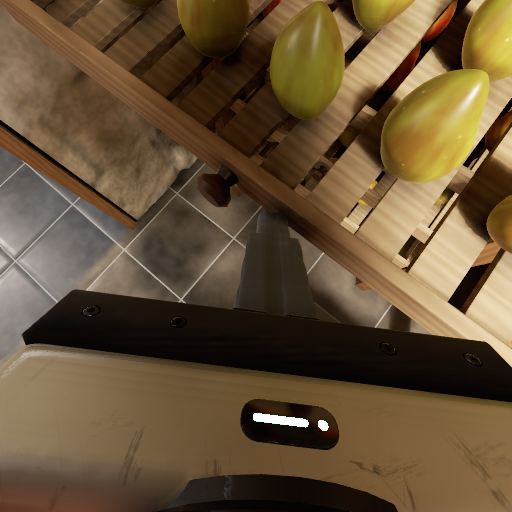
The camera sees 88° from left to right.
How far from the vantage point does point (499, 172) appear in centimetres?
22.2

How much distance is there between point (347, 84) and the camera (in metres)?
0.245

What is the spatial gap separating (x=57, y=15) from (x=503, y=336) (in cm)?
50.4

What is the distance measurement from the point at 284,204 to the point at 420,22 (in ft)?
0.821

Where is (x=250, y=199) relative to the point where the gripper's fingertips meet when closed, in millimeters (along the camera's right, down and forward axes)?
(-36, -221, 927)

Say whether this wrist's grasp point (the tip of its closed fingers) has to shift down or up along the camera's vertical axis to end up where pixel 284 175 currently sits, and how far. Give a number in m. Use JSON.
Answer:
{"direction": "up", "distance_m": 0.047}

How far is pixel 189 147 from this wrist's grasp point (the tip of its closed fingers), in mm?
99

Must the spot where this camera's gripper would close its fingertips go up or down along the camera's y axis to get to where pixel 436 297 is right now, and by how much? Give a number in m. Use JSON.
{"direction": "down", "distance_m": 0.049}

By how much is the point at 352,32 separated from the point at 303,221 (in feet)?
0.710

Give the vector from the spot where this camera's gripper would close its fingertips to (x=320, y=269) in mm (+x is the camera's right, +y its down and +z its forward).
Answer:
(249, 78, 854)

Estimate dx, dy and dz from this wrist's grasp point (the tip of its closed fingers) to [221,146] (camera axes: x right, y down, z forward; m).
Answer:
(-0.037, -0.058, -0.014)

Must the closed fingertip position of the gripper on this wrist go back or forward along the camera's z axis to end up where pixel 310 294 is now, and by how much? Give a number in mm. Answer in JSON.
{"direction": "back", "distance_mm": 96}

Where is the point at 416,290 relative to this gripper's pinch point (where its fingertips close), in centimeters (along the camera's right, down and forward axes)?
(9.0, 4.5, -4.0)

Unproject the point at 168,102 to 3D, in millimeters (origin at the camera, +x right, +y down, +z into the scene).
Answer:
(-67, -118, 202)

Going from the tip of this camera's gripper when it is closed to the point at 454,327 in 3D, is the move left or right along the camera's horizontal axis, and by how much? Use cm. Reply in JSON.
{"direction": "right", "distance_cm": 11.1}

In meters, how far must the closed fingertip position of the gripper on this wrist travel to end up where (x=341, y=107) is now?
0.135

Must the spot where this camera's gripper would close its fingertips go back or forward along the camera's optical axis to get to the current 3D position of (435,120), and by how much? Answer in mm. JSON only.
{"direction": "back", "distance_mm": 52}

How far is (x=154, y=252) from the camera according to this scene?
109.6 centimetres

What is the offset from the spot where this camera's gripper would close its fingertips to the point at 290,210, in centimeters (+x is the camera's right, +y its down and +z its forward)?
(1.2, -0.9, -2.1)

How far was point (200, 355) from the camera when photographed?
2.50 inches
